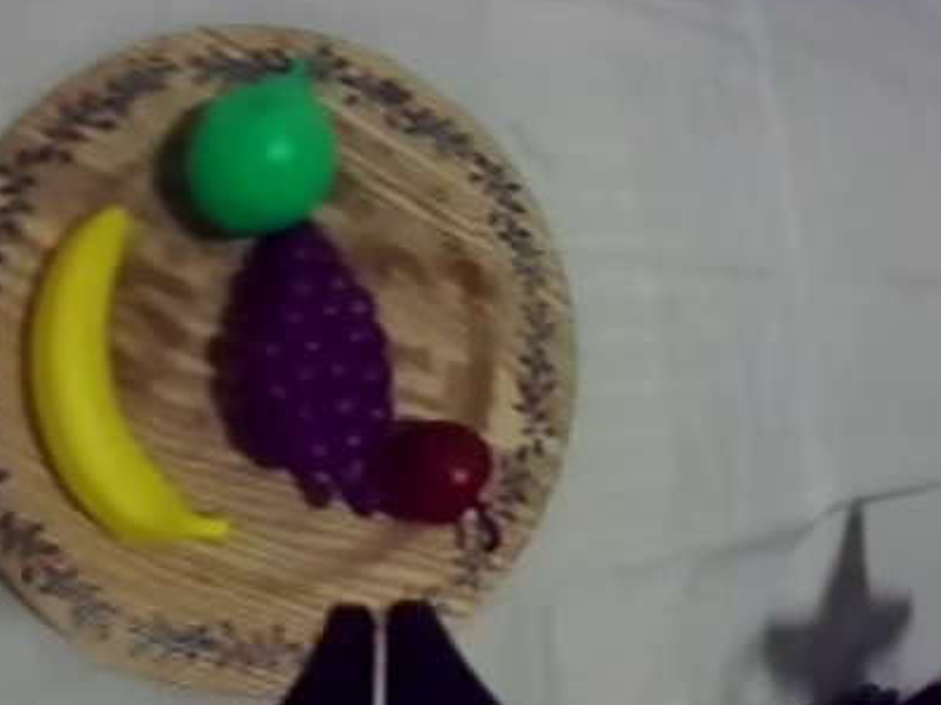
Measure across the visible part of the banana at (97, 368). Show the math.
True size: about 13.3 cm
Edge pixels: (59, 249), (154, 541)
Size in pixels = sqrt((154 - 59)^2 + (541 - 249)^2) = 307 px
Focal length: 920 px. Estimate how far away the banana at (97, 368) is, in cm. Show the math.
Distance from the camera = focal length * true size / size in pixels = 920 * 13.3 / 307 = 39.9 cm
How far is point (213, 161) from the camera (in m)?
0.38
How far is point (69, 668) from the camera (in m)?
0.39
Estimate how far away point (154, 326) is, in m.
0.41
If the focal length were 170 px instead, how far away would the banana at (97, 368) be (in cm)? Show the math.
Distance from the camera = focal length * true size / size in pixels = 170 * 13.3 / 307 = 7.4 cm
